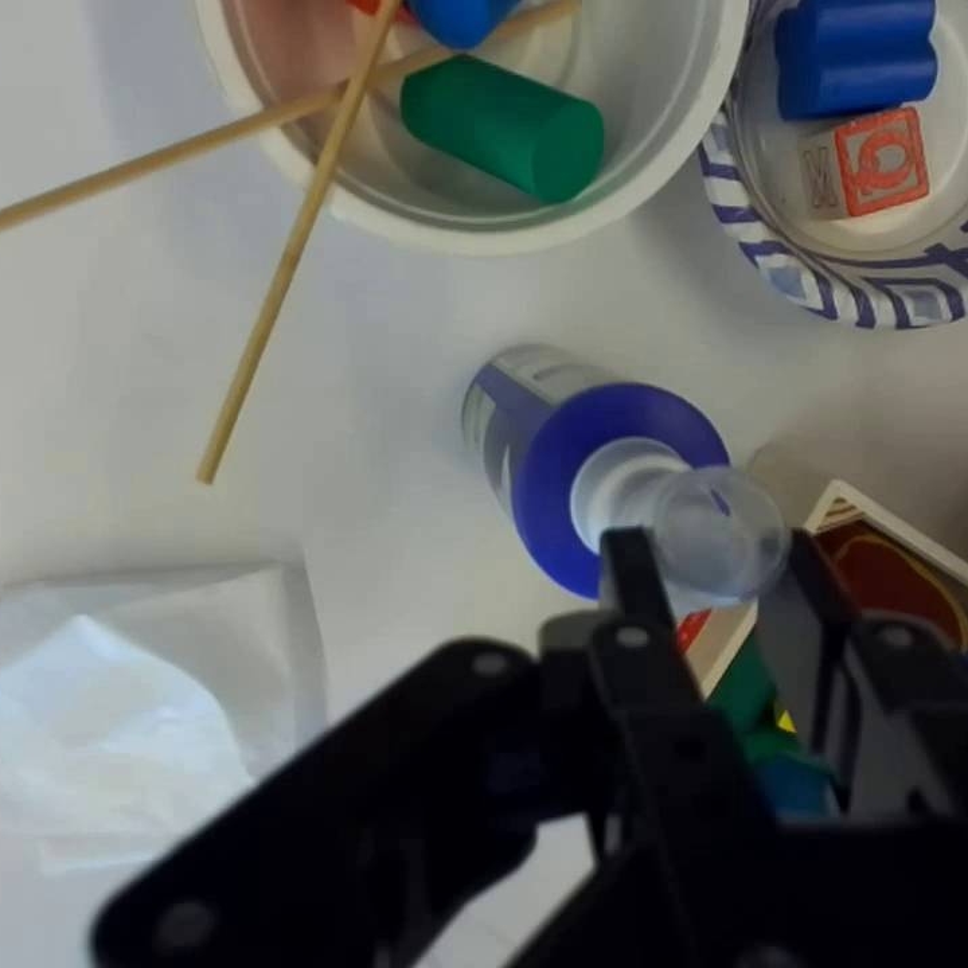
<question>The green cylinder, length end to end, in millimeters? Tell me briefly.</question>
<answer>Approximately 66 mm.</answer>
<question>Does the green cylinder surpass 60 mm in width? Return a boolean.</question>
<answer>False</answer>
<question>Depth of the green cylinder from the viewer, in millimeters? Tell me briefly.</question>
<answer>Approximately 280 mm.</answer>
